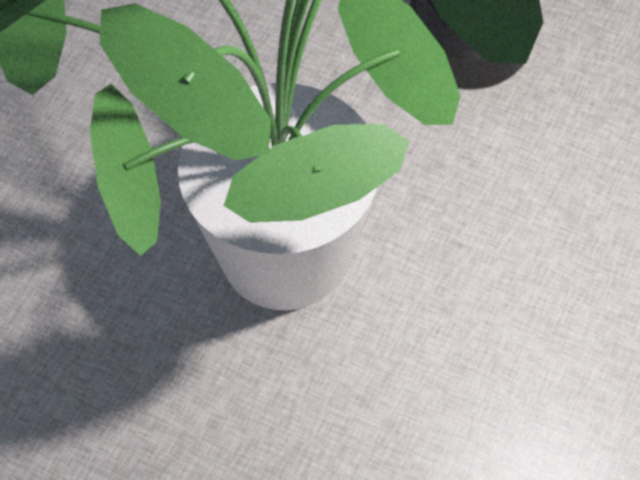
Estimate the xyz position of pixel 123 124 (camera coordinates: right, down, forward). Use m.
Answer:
(-0.091, -0.053, 0.670)

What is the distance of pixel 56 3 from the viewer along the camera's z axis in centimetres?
67.9

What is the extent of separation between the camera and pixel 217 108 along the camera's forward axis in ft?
1.914

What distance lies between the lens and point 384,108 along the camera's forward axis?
871 mm

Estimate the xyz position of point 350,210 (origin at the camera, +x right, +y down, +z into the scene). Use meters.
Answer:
(0.015, -0.015, 0.728)

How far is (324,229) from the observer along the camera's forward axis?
0.723 m

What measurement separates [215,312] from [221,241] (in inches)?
3.55

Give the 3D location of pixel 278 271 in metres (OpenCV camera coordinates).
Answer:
(-0.021, 0.016, 0.743)

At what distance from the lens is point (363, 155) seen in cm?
64.4

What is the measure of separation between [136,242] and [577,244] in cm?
29.1

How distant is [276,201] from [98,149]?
8.5 centimetres

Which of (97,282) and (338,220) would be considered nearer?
(338,220)

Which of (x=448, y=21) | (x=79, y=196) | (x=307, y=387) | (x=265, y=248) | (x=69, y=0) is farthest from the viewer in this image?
(x=69, y=0)

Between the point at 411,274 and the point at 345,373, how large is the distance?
0.071 meters

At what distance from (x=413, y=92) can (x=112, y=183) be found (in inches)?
6.00

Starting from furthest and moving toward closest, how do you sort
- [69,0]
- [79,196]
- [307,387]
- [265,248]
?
[69,0] → [79,196] → [307,387] → [265,248]

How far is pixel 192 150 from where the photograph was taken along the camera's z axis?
747 mm

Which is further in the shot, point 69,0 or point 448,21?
point 69,0

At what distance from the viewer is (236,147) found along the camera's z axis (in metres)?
0.583

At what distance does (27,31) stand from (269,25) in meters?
0.255

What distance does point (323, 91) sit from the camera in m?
0.701

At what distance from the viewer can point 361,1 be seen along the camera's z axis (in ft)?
2.301

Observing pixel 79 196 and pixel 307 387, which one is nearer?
pixel 307 387
